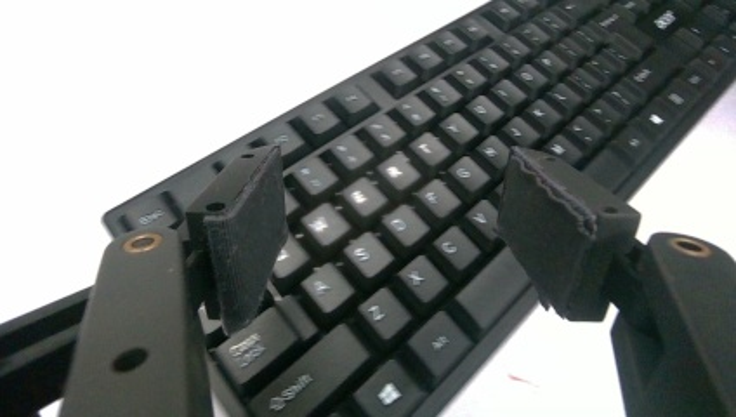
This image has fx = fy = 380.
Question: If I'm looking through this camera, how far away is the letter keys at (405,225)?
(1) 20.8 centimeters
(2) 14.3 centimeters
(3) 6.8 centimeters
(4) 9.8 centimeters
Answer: 2

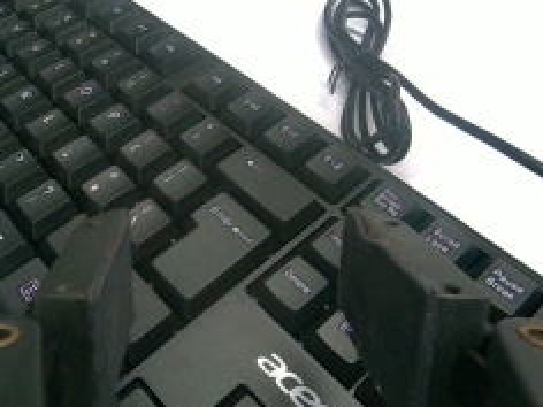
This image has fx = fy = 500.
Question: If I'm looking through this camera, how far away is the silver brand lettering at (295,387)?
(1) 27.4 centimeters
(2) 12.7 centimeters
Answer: 2

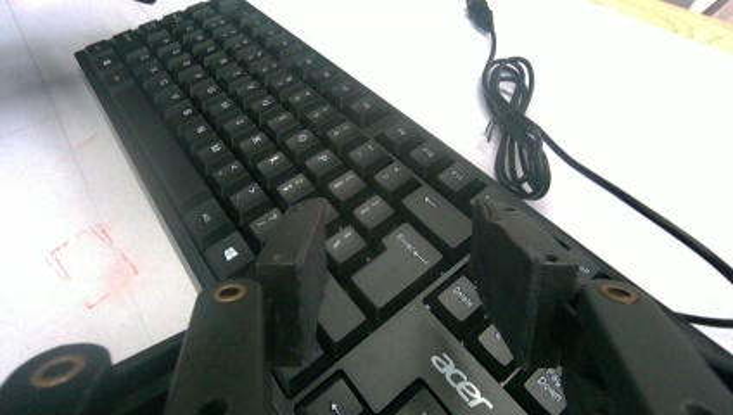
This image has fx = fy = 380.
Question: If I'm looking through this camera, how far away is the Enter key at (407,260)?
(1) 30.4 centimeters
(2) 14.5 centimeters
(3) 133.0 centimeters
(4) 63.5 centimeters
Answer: 2

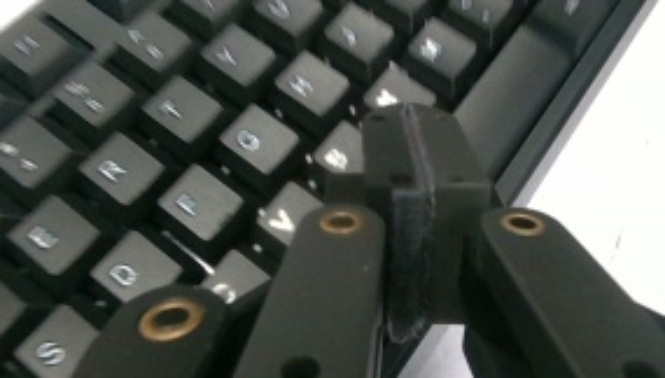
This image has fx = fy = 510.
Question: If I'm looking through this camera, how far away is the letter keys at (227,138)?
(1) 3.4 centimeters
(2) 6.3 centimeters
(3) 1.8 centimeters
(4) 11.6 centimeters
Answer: 4

